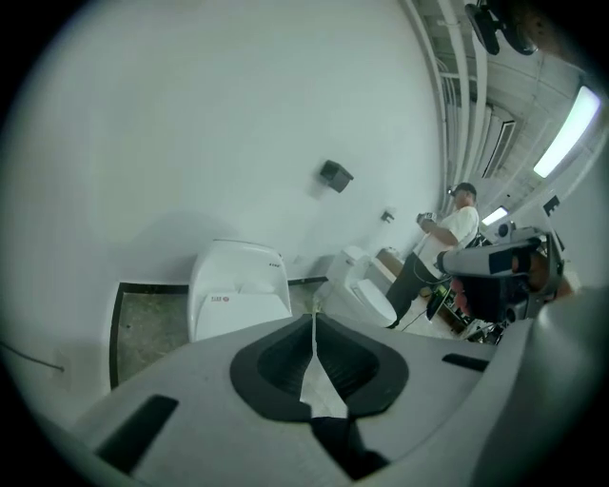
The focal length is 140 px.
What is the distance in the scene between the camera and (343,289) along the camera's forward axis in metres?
1.166

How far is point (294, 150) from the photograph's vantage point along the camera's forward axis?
645 millimetres

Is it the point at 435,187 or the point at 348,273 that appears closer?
the point at 348,273

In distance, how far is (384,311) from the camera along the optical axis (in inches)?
40.31

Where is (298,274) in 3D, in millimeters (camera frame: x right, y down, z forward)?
(-111, 289, 1370)

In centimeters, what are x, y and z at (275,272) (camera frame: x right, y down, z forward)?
(-15.5, 12.7, 63.7)

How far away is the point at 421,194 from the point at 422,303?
2.865 metres

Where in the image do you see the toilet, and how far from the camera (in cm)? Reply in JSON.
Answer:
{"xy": [239, 290], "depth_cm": 56.5}

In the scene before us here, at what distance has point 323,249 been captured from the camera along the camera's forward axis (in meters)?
1.334

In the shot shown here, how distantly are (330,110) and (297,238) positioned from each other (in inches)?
32.37

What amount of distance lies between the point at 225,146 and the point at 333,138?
1.842 ft

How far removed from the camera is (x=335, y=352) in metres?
0.080

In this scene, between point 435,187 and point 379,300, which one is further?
point 435,187

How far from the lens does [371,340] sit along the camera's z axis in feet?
0.210

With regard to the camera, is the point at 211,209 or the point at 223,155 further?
the point at 211,209

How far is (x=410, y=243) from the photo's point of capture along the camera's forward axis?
341.0 centimetres

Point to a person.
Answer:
(446,237)

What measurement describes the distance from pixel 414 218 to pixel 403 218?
2.090 ft

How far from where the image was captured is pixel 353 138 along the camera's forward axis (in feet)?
2.487
